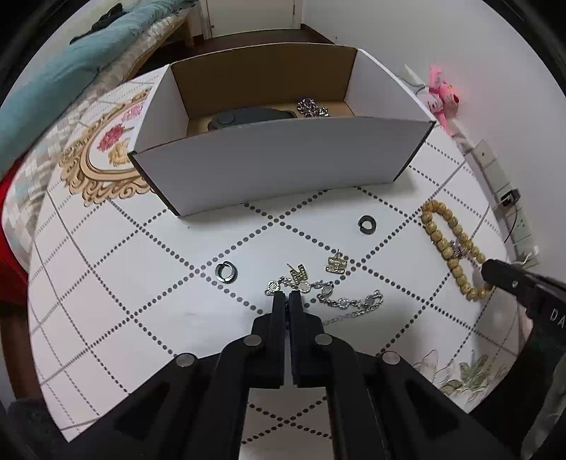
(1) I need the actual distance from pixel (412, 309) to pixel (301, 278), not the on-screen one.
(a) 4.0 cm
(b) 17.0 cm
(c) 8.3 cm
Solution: (c) 8.3 cm
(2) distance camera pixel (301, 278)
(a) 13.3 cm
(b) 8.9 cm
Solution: (a) 13.3 cm
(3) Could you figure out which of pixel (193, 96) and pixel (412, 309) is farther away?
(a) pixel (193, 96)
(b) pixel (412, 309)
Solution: (a) pixel (193, 96)
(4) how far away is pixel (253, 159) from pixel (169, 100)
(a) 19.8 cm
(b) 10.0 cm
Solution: (b) 10.0 cm
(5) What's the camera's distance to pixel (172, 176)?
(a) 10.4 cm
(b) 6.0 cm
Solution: (a) 10.4 cm
